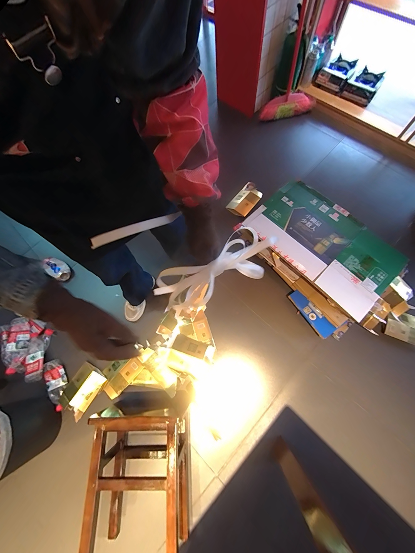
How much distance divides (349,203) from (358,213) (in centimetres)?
9.6

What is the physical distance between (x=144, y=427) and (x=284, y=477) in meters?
0.571

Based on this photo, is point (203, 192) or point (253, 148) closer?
point (203, 192)

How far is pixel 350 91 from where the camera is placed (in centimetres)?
138.7

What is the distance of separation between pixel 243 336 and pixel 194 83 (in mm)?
984

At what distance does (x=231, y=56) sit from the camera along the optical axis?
130.6 cm

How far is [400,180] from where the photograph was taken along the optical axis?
132.1 cm

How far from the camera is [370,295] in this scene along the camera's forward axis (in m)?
0.935

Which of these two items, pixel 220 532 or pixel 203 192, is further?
pixel 220 532

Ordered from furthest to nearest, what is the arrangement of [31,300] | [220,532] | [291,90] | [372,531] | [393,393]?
[291,90] > [393,393] > [220,532] > [372,531] > [31,300]

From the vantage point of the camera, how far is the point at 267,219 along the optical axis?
1083 mm

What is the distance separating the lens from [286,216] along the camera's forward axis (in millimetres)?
1074

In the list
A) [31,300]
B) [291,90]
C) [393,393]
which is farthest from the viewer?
[291,90]

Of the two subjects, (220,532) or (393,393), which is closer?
(220,532)

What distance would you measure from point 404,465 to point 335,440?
30.0 centimetres

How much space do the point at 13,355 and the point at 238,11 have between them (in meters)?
2.110

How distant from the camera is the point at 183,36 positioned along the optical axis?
0.224 metres

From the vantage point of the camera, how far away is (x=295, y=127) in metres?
1.526

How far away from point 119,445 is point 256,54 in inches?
84.23

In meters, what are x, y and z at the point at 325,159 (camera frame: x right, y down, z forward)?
(0.855, -0.854, 1.534)

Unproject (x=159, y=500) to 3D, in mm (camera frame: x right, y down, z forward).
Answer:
(-202, 955, 973)

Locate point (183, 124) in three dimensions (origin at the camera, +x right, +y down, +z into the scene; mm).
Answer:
(-35, -221, 310)

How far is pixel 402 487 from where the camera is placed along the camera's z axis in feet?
2.968
